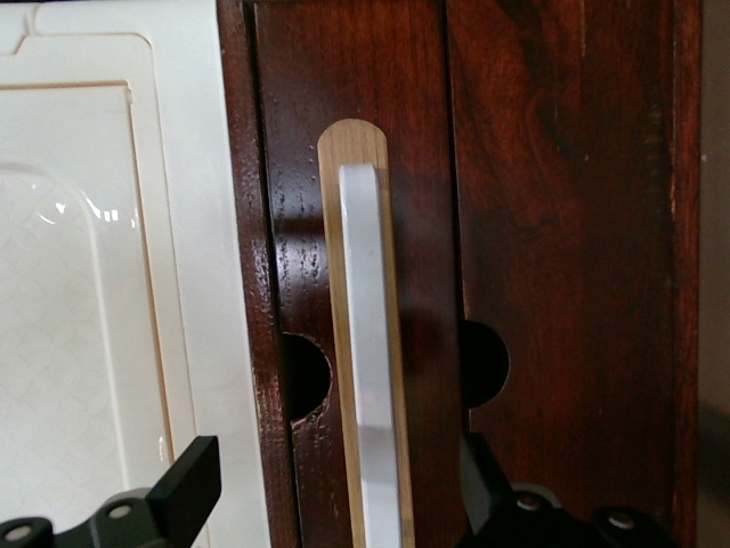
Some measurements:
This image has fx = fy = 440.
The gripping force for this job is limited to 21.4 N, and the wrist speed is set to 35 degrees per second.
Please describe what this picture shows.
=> The picture shows a white bar on a light wood-coloured backing against dark reddish-brown wooden panels with rounded cutouts, with a glossy white panelled surface to the left and black gripper fingers at the bottom.
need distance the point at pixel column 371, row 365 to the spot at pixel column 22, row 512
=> 0.184 meters
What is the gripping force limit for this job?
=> The gripping force limit for this job is 21.4 N.
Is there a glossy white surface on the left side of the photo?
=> Yes, there is a glossy white surface on the left side of the photo.
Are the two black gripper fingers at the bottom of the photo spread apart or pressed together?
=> The two black gripper fingers are spread apart.
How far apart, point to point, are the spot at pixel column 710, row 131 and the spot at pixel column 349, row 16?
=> 0.157 meters
